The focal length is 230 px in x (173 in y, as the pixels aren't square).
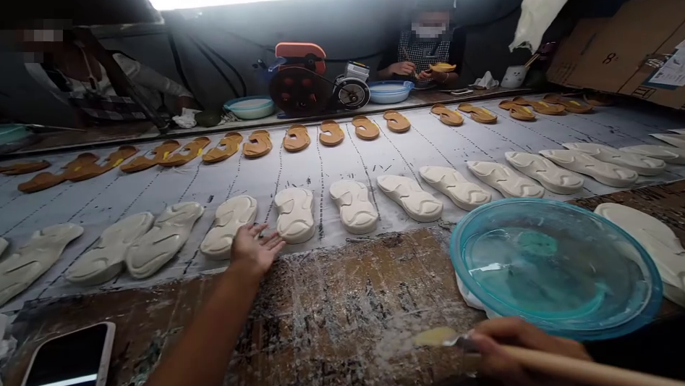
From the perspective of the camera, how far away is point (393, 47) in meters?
1.150

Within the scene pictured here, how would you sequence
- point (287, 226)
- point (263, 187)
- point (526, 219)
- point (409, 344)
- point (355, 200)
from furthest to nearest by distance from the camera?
point (263, 187) → point (355, 200) → point (287, 226) → point (526, 219) → point (409, 344)

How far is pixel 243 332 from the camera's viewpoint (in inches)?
12.70

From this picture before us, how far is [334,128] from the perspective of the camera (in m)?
0.965

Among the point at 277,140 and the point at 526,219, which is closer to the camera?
the point at 526,219

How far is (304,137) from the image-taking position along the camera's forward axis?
2.967ft

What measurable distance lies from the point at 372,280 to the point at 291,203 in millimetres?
299

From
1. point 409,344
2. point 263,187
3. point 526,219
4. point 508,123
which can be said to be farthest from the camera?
point 508,123

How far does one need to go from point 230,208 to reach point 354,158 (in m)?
0.405

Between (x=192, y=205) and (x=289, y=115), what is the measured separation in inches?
26.08

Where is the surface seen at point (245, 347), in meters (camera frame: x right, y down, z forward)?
(-0.125, 0.269, 0.305)

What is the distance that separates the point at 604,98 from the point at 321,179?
1323 mm

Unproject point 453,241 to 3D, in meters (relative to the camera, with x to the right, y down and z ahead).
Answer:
(0.157, 0.090, 0.308)

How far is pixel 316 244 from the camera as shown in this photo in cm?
47.2

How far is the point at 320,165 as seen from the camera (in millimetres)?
740

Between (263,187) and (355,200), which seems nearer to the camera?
(355,200)

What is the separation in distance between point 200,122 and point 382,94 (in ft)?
2.691

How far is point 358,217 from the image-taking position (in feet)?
1.541

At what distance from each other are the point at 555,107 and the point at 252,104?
1338mm

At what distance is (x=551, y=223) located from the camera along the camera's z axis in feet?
1.099

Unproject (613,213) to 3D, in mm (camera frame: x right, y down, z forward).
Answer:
(515, 52, 391)

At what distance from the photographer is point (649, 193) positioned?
449 millimetres

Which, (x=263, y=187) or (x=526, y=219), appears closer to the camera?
(x=526, y=219)
